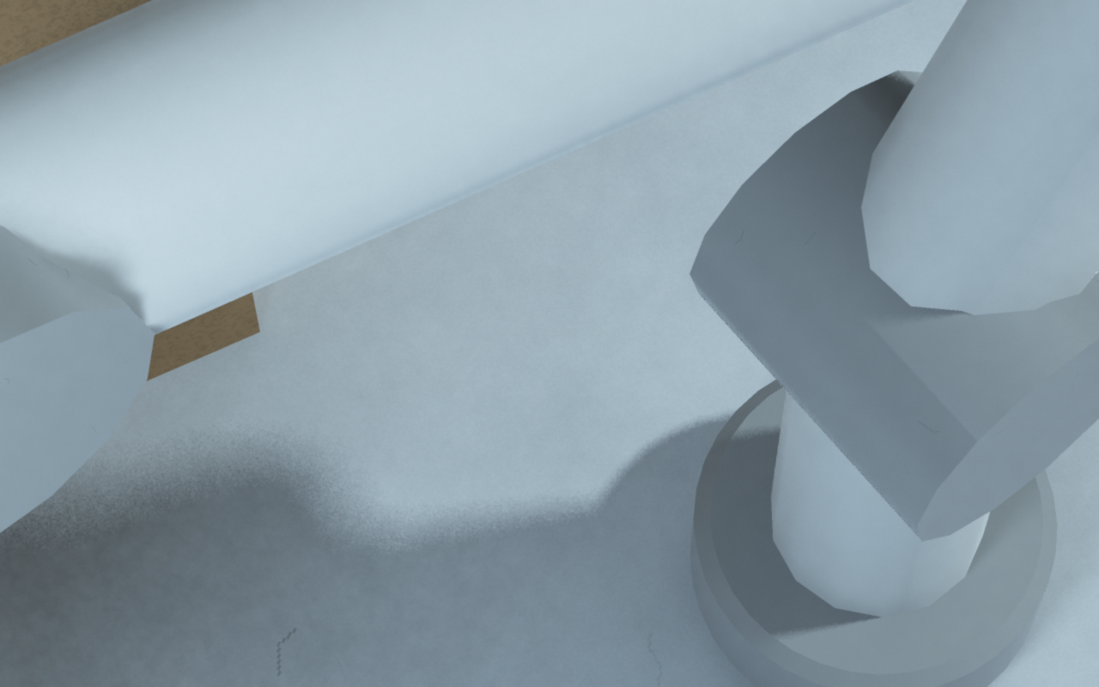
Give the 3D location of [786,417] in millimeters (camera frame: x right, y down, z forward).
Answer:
(56, 17, 836)

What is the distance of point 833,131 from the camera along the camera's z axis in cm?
75.6

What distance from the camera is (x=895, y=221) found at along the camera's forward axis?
73.7 cm

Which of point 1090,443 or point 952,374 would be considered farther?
point 1090,443

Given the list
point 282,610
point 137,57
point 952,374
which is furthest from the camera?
point 282,610

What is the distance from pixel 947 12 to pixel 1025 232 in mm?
283

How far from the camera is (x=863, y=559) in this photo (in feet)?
2.794

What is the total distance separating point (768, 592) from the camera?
888 mm

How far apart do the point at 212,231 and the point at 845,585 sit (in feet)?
0.996

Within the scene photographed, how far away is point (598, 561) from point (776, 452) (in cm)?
5.9

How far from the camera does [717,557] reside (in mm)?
892

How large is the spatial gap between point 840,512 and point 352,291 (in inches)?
7.28

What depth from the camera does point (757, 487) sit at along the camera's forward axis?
0.899m

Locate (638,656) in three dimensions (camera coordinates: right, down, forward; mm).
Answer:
(23, 81, 918)

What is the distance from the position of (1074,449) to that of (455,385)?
165 mm

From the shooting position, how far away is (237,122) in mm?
602

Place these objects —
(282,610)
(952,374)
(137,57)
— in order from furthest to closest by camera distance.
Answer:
(282,610) > (952,374) > (137,57)

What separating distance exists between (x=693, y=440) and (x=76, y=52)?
1.176 ft

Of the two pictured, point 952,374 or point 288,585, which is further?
point 288,585

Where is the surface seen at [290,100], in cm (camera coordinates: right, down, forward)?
(-4.4, -4.1, 60.3)

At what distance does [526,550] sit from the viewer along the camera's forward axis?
93.0cm

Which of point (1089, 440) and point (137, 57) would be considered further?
point (1089, 440)

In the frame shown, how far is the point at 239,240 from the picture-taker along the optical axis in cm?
60.9
